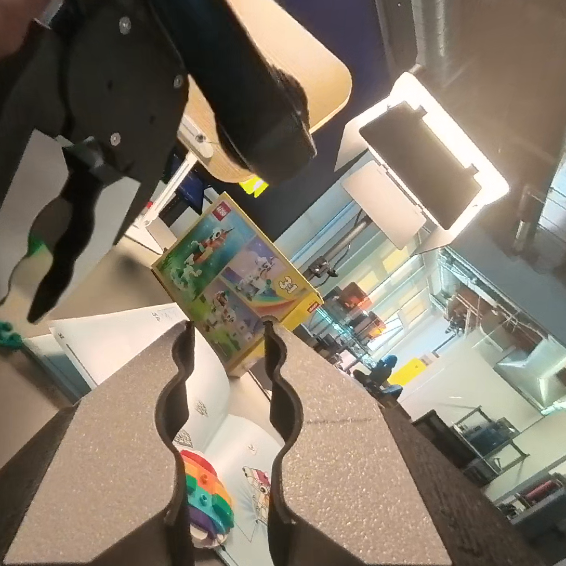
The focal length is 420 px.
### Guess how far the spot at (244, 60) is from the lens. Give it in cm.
Roughly 16.1 cm.

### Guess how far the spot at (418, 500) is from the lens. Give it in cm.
Roughly 7.1 cm.

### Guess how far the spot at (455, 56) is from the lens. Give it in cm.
Roughly 379.8 cm.

